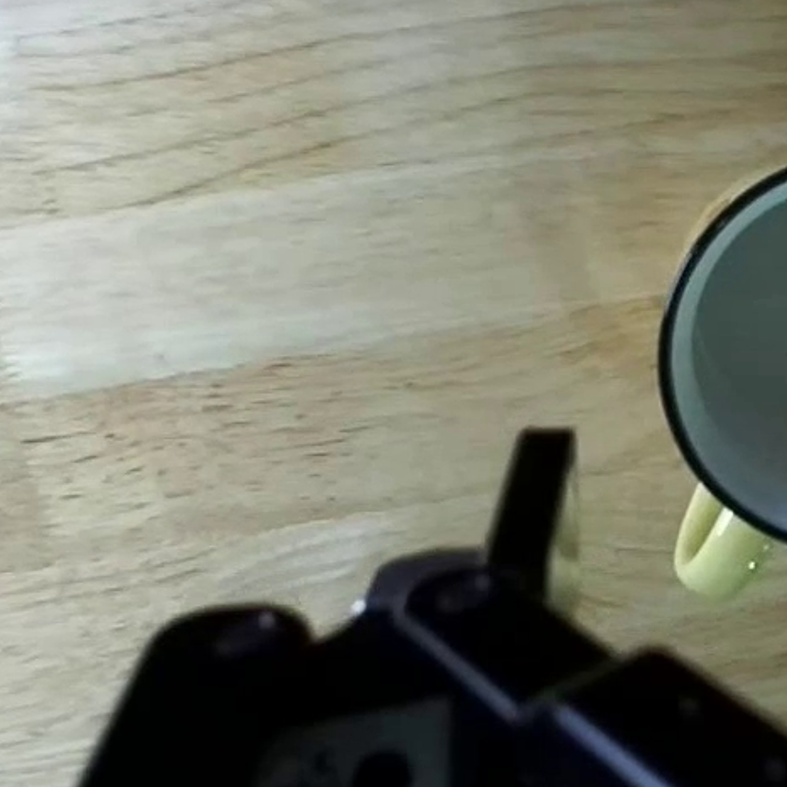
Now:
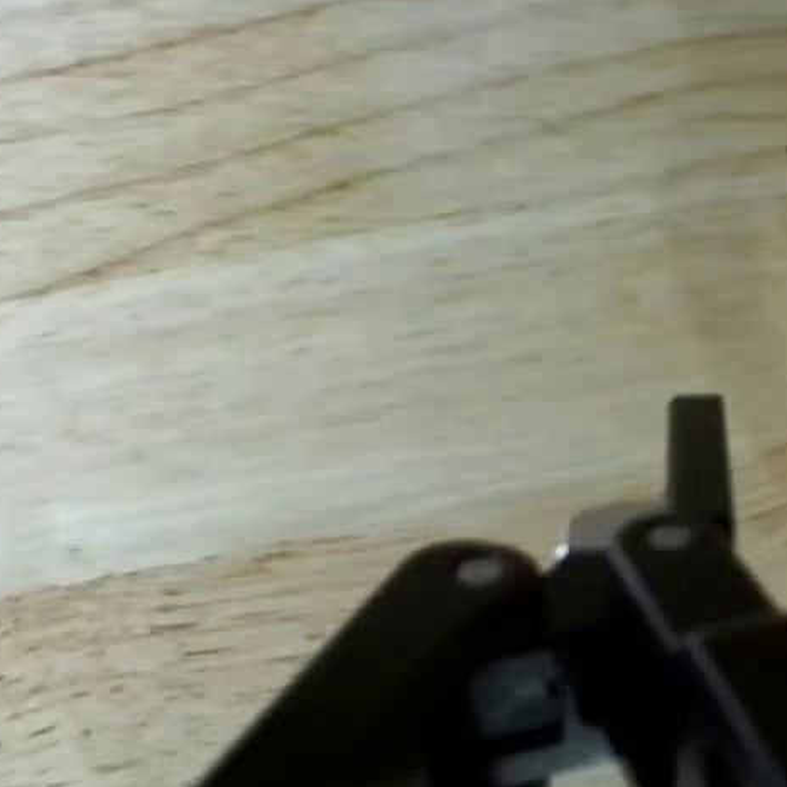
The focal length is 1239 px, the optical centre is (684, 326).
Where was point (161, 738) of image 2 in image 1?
[206, 477]
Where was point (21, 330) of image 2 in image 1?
[137, 224]
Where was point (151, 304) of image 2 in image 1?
[212, 211]
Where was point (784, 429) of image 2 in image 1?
[583, 300]
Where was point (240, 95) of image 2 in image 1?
[269, 92]
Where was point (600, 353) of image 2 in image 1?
[473, 249]
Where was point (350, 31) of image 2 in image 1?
[332, 57]
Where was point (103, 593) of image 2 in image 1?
[176, 384]
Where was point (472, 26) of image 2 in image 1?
[402, 56]
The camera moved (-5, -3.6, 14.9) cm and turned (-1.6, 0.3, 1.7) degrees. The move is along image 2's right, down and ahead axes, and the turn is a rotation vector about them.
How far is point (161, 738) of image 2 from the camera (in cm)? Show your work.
Match in image 1: (206, 477)
Lens distortion: small
Without the rotation = (206, 477) rotated by (1.6, -0.3, -1.7) degrees = (204, 456)
Parallax in y = 456 − 738 = -282 px
Pixels from centre = 456 − 326 = 130 px
Depth = (focal length × move down − pixels from centre × move ahead) ÷ parallax = (1239 × (-3.6) − 130 × 14.9) ÷ (-282) = (-4460.4 − 1937) ÷ (-282) = -6397.4 ÷ (-282) = 22.7 cm
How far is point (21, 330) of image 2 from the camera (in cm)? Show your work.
Match in image 1: (137, 224)
Lens distortion: small
Without the rotation = (137, 224) rotated by (1.6, -0.3, -1.7) degrees = (125, 205)
Parallax in y = 205 − 330 = -125 px
Pixels from centre = 205 − 326 = -121 px
Depth = (focal length × move down − pixels from centre × move ahead) ÷ parallax = (1239 × (-3.6) − (-121) × 14.9) ÷ (-125) = (-4460.4 − (-1802.9)) ÷ (-125) = -2657.5 ÷ (-125) = 21.3 cm
